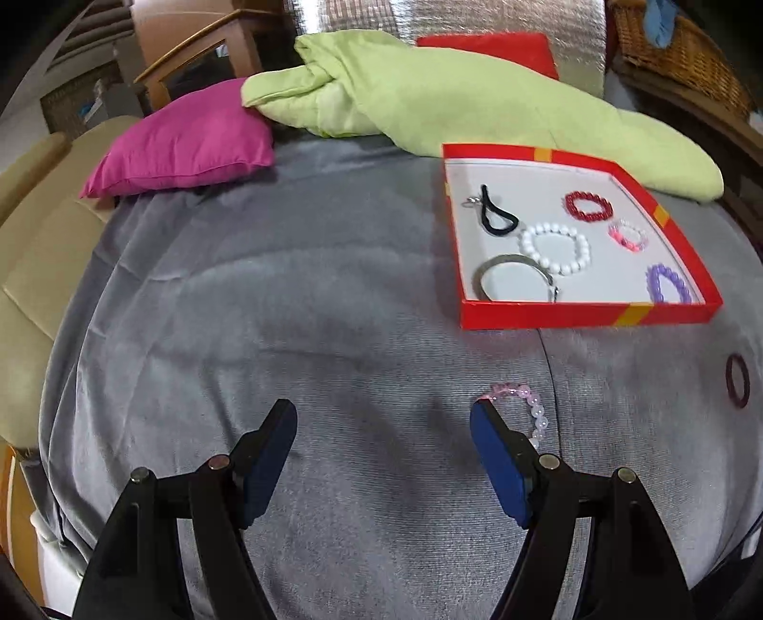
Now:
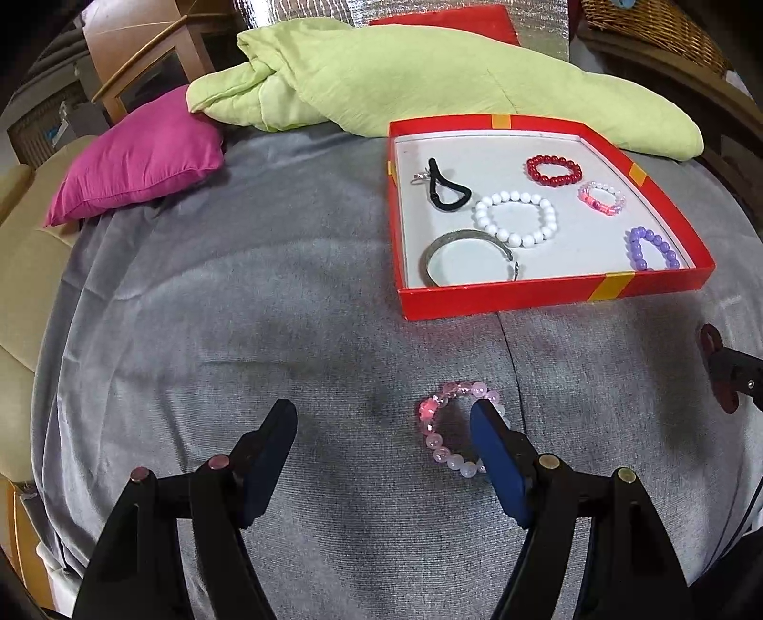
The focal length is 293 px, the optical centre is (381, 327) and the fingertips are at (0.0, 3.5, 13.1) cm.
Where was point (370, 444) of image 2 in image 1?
[430, 433]
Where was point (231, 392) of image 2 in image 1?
[291, 379]
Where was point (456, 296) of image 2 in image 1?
[508, 311]
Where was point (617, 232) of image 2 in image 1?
[640, 268]
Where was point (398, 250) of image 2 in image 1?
[458, 265]
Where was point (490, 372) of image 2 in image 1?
[533, 378]
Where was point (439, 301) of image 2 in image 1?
[493, 314]
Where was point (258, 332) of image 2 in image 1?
[319, 326]
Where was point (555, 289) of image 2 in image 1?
[587, 313]
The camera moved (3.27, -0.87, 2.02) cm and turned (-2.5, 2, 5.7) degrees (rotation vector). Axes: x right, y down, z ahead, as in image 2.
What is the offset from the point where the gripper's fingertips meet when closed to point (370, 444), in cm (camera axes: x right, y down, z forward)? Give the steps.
Same point in image 1: (430, 433)
Lens distortion: small
With the camera's turn undone = (430, 433) rotated by (2.5, -2, -5.7) degrees = (428, 413)
Parallax in x = 428 − 370 = 58 px
Pixels from centre = 428 − 381 = 47 px
Depth = (focal length × move right − pixels from centre × move ahead) / parallax = (293 × 3.27 − 47 × 2.02) / 58 = (958.11 − 94.94) / 58 = 863.17 / 58 = 14.9 cm
Right of the camera ≈ -0.6 cm
Down from the camera ≈ 6.3 cm
Offset = (right, down, depth) − fingertips = (-0.6, 6.3, 14.9) − (0.0, 3.5, 13.1) = (-0.6, 2.8, 1.8) cm
Is that point where the fingertips would close? no
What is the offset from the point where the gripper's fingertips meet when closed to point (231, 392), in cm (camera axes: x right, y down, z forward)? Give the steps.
Same point in image 1: (291, 379)
Lens distortion: too large to triangulate
Estimated depth ≈ 16.9 cm
Right of the camera ≈ -9.7 cm
Down from the camera ≈ 4.2 cm
Offset = (right, down, depth) − fingertips = (-9.7, 4.2, 16.9) − (0.0, 3.5, 13.1) = (-9.7, 0.7, 3.8) cm
Is that point where the fingertips would close? no
